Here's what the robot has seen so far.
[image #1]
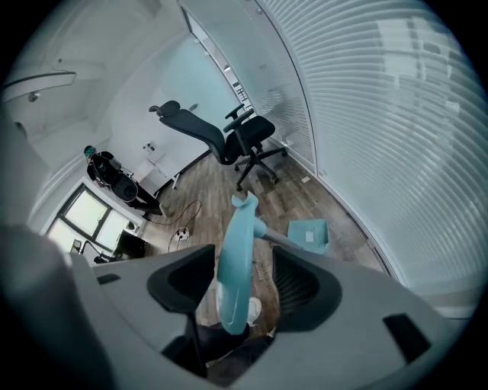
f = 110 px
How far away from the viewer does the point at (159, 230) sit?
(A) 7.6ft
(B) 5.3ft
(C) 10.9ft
(B)
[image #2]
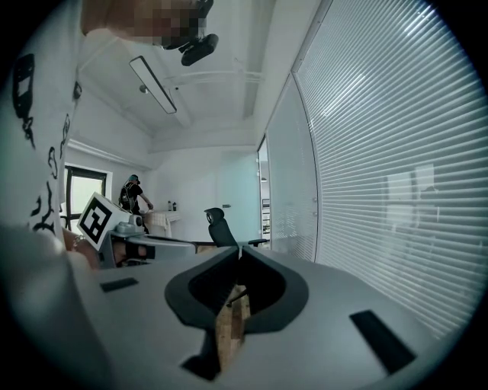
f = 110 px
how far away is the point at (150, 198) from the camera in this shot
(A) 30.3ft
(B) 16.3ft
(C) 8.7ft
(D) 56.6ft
(C)
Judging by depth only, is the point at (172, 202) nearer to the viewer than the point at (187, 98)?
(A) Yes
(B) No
(B)
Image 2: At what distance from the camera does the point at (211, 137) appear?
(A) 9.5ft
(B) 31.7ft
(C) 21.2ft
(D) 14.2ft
(A)
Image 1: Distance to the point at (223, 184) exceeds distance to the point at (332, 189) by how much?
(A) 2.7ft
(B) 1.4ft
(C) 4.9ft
(A)
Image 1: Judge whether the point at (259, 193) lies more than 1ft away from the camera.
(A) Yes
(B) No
(A)
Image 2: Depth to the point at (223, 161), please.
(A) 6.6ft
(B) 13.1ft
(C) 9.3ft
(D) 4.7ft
(C)
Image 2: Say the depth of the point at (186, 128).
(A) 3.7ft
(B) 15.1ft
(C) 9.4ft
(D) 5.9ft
(C)
